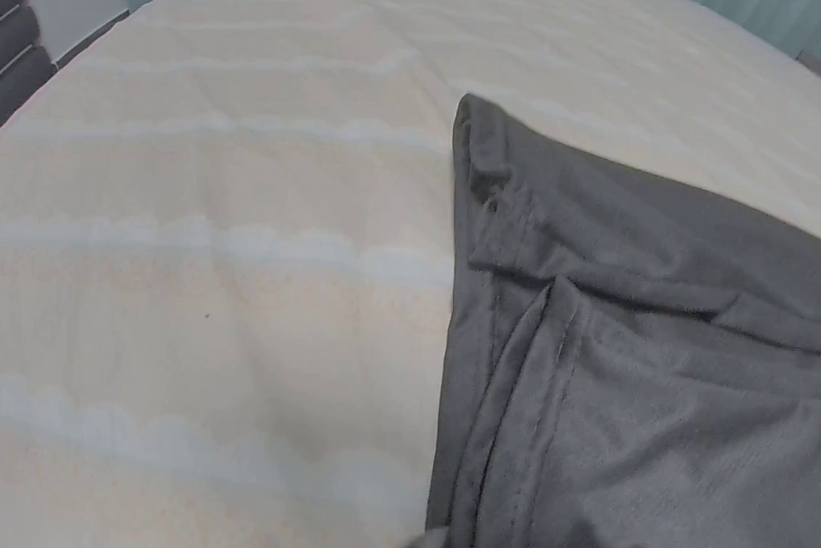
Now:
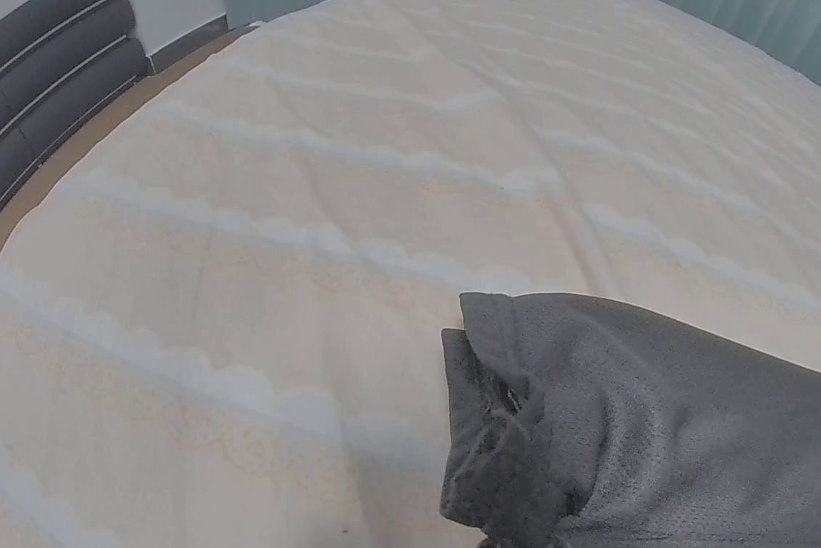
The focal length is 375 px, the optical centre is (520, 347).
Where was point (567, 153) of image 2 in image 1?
[436, 47]
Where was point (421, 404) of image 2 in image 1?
[283, 214]
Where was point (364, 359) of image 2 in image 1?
[237, 191]
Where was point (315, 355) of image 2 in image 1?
[195, 196]
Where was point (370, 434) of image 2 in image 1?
[237, 241]
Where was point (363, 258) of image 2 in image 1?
[243, 128]
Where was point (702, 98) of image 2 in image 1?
[585, 12]
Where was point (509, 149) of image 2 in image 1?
[380, 45]
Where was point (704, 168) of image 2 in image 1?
[576, 56]
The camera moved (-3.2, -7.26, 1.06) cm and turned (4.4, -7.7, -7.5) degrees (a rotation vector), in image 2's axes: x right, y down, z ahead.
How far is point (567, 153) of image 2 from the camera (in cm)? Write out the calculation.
Match in image 1: (436, 47)
Lens distortion: too large to triangulate
Depth by eye ≈ 22.8 cm
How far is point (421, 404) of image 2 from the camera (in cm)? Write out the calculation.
Match in image 1: (283, 214)
Lens distortion: too large to triangulate
Depth by eye ≈ 13.1 cm
